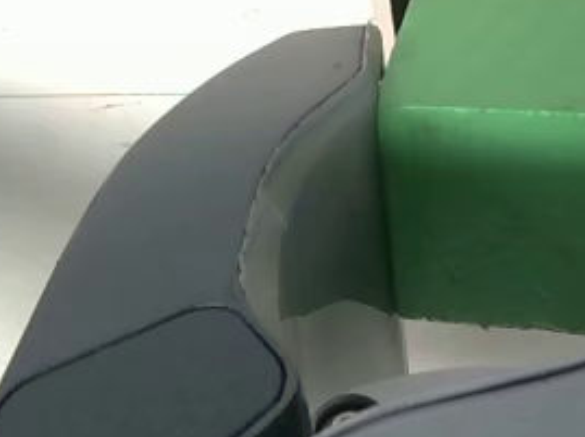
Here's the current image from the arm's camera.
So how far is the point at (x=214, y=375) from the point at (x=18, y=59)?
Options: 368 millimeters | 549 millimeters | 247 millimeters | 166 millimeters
247 millimeters
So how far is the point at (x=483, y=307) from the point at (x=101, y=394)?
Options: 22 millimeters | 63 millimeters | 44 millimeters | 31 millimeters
63 millimeters
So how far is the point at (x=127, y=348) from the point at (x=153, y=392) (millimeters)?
6 millimeters.
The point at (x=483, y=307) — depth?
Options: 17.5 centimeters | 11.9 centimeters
11.9 centimeters
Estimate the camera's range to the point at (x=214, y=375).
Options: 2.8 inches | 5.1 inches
2.8 inches
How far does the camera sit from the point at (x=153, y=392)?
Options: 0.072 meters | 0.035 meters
0.072 meters
